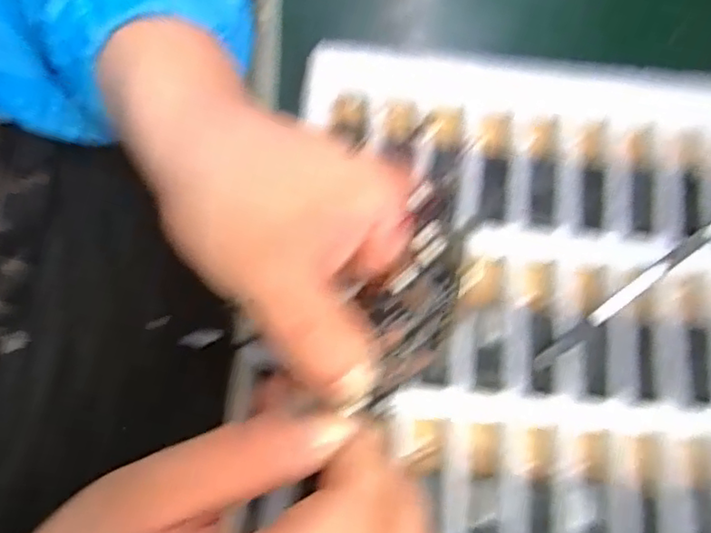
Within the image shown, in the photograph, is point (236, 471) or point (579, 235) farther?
point (579, 235)

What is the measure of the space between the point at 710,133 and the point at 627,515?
195 mm

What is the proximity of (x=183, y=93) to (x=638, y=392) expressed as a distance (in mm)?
235

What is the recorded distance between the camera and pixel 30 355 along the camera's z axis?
28.0cm

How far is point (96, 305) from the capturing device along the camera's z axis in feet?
0.999

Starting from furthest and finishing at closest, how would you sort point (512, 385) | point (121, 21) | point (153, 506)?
1. point (512, 385)
2. point (121, 21)
3. point (153, 506)

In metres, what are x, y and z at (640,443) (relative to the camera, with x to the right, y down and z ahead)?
(0.130, 0.081, 0.274)

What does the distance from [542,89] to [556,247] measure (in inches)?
3.31

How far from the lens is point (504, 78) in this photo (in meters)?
0.313

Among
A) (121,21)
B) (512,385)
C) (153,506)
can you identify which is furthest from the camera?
(512,385)

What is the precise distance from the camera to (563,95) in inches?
12.35

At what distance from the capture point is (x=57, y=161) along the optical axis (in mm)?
282

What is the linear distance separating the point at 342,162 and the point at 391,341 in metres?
0.066

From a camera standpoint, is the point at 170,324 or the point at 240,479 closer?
the point at 240,479

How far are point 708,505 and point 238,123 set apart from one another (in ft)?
0.848

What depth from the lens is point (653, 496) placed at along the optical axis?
26.9 centimetres

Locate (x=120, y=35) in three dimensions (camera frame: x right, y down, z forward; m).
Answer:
(-0.091, -0.090, 0.249)

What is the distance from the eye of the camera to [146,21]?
247 mm

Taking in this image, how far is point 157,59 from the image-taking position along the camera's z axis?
244 mm

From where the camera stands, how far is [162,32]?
0.248 meters

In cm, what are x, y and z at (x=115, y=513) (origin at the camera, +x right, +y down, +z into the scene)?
(-6.9, 7.2, 18.4)

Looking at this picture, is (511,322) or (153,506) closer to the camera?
(153,506)

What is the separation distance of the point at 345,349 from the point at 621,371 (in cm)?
15.7
